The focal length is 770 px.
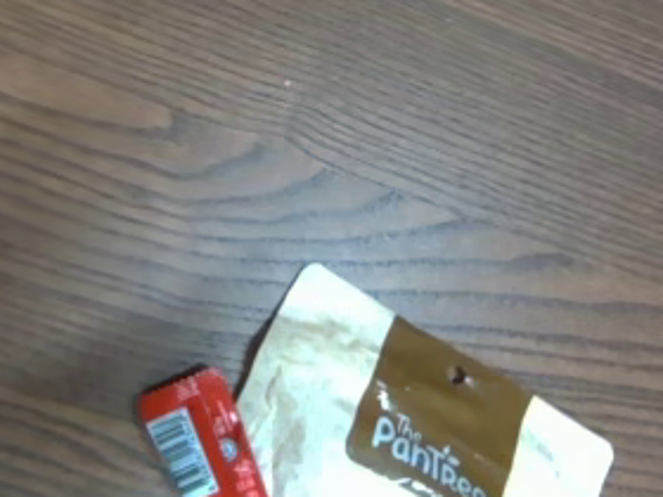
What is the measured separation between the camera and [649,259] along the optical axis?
361 mm

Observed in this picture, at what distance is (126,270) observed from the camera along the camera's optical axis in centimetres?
29.9

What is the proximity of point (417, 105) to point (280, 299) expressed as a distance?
104 mm

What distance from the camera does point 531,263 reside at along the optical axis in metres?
0.345

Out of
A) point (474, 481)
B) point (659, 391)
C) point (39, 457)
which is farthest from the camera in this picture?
point (659, 391)

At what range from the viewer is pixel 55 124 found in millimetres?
295

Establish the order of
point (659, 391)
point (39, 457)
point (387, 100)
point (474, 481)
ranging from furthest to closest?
point (659, 391), point (387, 100), point (474, 481), point (39, 457)

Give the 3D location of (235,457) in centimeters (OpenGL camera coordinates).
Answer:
(-3.6, -7.7, -28.6)

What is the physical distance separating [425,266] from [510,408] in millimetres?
68

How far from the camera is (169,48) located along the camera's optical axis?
0.309 metres

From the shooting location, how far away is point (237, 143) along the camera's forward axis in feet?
1.031

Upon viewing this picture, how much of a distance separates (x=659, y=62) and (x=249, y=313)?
23.0 cm

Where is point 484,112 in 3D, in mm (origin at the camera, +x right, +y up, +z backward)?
(68, 61, -345)

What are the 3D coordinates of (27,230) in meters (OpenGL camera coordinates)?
(-0.117, 0.007, -0.290)

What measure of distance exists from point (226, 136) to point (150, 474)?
13.6 cm

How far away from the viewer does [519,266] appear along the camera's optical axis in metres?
0.344

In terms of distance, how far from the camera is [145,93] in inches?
12.03

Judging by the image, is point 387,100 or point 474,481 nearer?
point 474,481

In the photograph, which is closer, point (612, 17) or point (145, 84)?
point (145, 84)

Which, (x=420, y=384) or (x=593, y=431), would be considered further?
(x=593, y=431)

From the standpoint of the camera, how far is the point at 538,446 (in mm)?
328

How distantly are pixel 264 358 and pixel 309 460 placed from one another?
0.041 meters

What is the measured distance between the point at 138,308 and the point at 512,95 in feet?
0.621
